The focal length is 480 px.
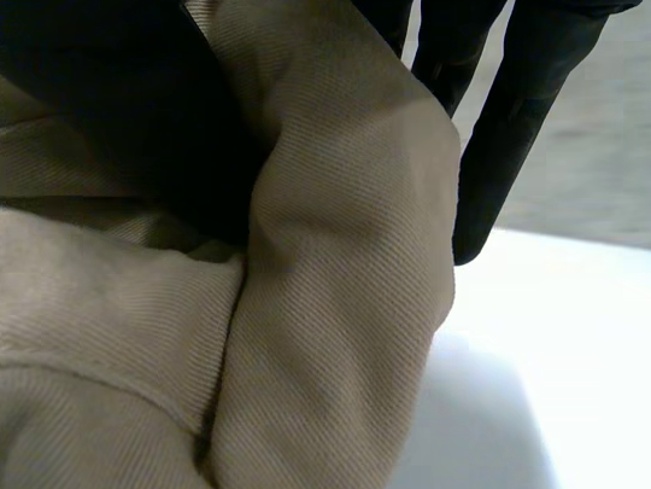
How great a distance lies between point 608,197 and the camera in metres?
0.506

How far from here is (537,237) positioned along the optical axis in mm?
506

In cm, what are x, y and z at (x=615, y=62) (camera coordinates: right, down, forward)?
(28.5, -17.9, 47.4)

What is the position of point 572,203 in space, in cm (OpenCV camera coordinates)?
(26.4, -4.4, 51.4)

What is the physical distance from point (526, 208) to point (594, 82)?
0.139 meters

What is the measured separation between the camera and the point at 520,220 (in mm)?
529

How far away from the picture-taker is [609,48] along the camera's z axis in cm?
47.2

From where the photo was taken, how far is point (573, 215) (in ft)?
1.696

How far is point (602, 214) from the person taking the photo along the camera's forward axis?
0.511 meters

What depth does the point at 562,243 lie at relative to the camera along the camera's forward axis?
1.608ft

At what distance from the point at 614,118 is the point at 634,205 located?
93 millimetres

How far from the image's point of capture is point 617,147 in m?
0.493

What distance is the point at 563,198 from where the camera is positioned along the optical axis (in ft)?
1.690

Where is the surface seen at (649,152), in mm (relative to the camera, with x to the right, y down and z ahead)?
(328, -93, 488)
